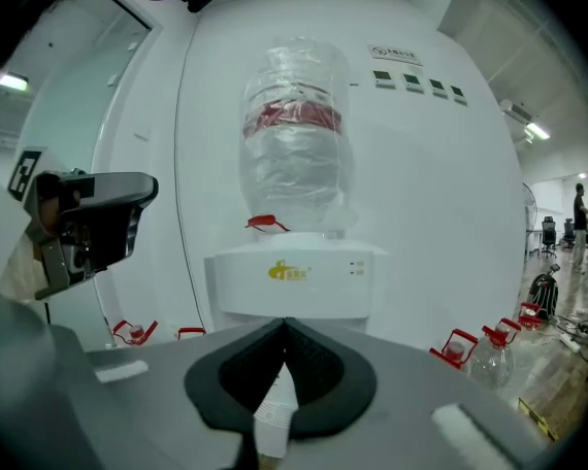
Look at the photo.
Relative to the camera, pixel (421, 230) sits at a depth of 18.1 inches.
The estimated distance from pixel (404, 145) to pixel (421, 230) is 11.9 inches.
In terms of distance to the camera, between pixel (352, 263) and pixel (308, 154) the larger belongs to pixel (308, 154).
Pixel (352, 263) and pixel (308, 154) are 7.8 inches apart.
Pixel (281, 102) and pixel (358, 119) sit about 14.8 inches from each other.
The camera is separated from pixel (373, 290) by 8.3 inches.
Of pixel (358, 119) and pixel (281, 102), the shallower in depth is pixel (281, 102).
